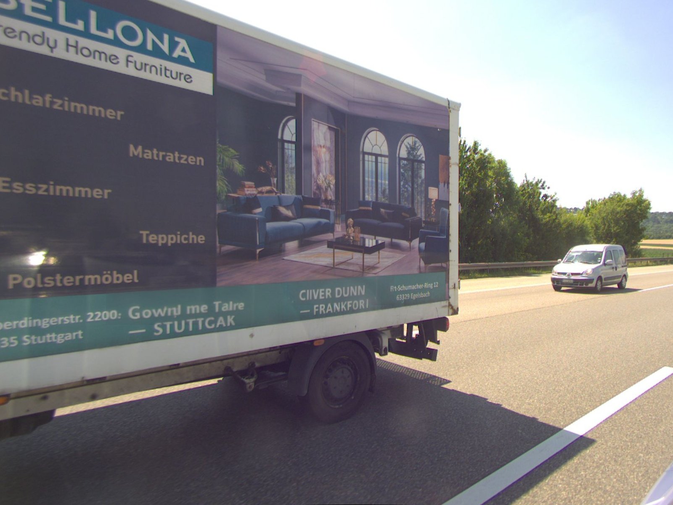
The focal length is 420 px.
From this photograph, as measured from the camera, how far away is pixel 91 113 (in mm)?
2373

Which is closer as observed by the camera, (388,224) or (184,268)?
(184,268)

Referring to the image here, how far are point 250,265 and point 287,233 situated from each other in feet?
1.24

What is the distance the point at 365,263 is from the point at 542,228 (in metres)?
34.1

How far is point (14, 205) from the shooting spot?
233cm

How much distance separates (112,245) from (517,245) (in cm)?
3204

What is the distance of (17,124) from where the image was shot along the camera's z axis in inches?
93.5

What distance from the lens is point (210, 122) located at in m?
2.75

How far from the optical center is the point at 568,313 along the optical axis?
374 inches

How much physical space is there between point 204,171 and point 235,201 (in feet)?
0.92

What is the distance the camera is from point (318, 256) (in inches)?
130

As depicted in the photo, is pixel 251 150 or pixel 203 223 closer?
pixel 203 223

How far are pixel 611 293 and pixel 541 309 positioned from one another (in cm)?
583

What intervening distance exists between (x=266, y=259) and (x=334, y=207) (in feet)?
2.38

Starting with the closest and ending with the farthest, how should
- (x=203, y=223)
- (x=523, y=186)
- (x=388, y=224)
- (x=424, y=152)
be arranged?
(x=203, y=223)
(x=388, y=224)
(x=424, y=152)
(x=523, y=186)

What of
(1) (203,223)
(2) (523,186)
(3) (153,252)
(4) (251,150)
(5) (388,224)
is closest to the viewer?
(3) (153,252)

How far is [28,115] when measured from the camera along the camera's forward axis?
240cm

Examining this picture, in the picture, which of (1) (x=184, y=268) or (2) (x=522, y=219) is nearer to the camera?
(1) (x=184, y=268)

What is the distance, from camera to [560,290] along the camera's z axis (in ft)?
49.5

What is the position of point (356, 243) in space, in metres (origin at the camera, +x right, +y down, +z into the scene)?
(0.17, -0.08, 3.53)

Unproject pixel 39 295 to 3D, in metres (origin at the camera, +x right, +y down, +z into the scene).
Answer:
(-1.61, 0.23, 2.35)

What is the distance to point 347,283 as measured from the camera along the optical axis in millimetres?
3495

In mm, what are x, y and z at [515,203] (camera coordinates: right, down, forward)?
(13486, -3580, 30769)
